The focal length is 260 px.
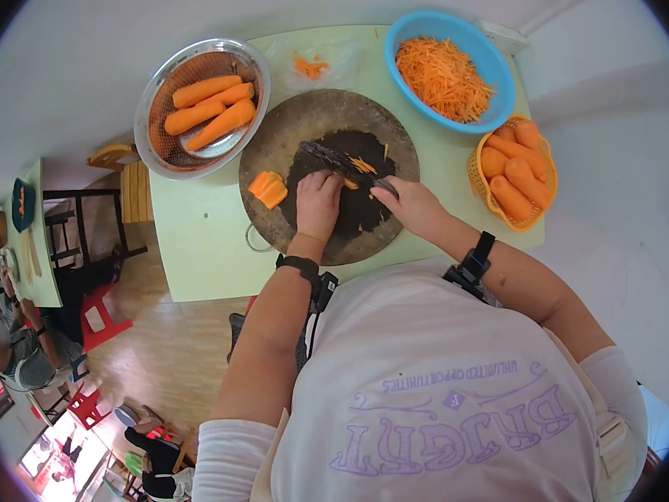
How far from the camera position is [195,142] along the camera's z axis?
44.8cm

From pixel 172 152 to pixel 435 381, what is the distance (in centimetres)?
58.0

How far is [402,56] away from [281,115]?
11.02 inches

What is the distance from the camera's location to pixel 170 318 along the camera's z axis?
121.9 centimetres

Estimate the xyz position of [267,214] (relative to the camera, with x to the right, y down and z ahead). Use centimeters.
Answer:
(-12.6, -6.9, 46.8)

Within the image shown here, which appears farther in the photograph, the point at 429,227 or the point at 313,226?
the point at 313,226

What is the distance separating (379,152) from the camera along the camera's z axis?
453 mm

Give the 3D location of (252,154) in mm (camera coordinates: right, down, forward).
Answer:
(-155, -181, 443)

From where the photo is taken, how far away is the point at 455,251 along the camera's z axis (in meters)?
0.331

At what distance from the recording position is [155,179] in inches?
18.62

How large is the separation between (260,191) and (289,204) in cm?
5.9

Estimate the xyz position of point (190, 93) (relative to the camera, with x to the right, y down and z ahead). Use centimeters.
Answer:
(-30.6, -33.0, 40.2)

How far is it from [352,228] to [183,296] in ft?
1.402

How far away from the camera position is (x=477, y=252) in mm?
308

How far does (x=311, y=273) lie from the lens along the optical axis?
15.61 inches

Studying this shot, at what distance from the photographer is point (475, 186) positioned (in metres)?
0.482

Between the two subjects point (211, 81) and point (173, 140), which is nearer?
point (211, 81)

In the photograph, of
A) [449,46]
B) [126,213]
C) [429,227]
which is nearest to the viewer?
[429,227]

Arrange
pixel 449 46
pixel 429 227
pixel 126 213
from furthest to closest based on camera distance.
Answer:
pixel 126 213 → pixel 449 46 → pixel 429 227

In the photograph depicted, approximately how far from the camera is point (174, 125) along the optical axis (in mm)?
413

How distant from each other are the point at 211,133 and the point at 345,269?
0.393m

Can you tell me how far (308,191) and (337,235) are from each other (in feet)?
0.377
